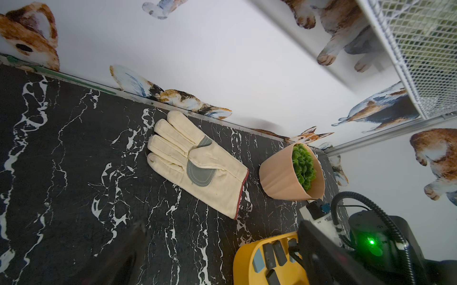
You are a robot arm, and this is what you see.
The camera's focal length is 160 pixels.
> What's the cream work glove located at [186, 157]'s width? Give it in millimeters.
126 mm.
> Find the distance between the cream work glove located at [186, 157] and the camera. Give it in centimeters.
34.0 cm.
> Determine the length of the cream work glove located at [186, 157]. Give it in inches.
9.5 in.
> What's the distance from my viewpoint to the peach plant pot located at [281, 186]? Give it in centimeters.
38.1 cm.
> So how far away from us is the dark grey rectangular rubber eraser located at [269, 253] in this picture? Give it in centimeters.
37.1 cm.
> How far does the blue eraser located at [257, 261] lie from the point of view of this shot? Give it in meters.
0.346 m.
